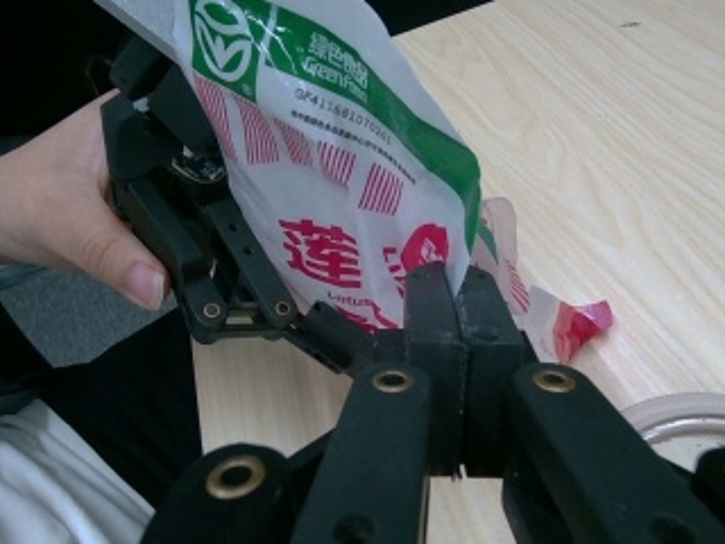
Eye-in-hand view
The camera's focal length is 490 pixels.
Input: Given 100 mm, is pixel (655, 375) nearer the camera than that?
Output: no
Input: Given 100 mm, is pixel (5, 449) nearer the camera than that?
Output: no
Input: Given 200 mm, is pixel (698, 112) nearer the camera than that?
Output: no
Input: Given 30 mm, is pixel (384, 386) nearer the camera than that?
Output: no
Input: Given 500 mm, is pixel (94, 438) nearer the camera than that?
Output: yes
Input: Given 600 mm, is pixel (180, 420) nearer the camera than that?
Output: yes
